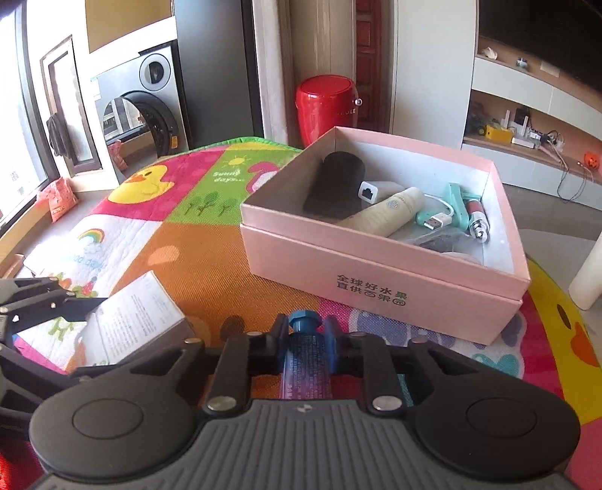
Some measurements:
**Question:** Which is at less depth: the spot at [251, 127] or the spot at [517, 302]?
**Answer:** The spot at [517, 302]

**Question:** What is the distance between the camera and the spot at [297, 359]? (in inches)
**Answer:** About 5.0 in

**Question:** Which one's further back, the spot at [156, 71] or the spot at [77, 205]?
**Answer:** The spot at [77, 205]

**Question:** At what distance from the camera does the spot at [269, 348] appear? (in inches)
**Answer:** About 3.8 in

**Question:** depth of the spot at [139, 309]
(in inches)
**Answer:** About 6.1 in

